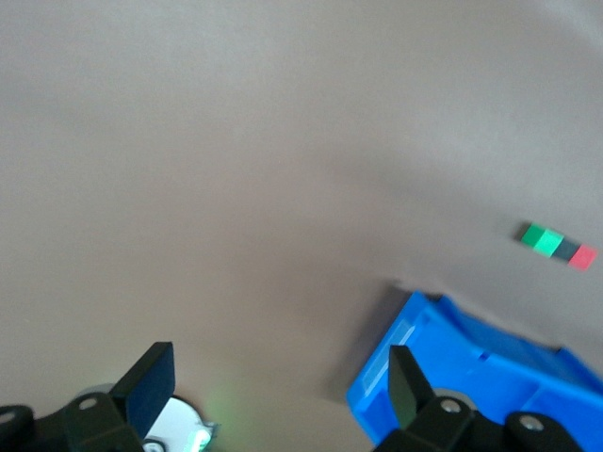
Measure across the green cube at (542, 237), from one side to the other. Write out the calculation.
Real size ≈ 3.8 cm
Edges: (536, 251), (547, 229)
Size in the image = √((547 − 536)² + (251 − 229)²) = 25 px
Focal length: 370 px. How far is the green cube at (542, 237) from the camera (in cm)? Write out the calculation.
Distance = focal length × real size / size in the image = 370 × 3.8 / 25 = 56.2 cm
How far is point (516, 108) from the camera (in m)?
0.530
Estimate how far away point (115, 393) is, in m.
0.116
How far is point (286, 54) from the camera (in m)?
0.500
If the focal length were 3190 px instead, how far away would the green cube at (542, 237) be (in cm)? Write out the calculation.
Distance = focal length × real size / size in the image = 3190 × 3.8 / 25 = 484.9 cm
